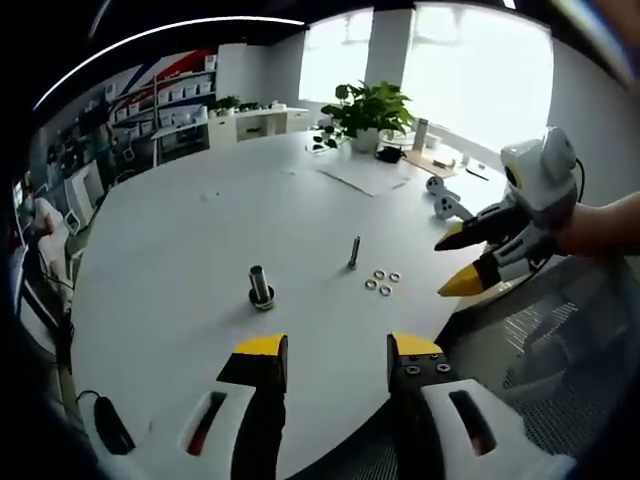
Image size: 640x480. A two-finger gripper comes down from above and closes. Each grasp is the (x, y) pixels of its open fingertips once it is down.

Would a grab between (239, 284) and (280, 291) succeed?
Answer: Yes

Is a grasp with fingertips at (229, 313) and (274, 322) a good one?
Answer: No

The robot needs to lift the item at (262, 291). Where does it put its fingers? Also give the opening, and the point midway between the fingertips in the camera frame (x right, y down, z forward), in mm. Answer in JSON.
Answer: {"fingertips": [[245, 288], [275, 285]], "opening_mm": 40, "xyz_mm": [-96, 56, 258]}

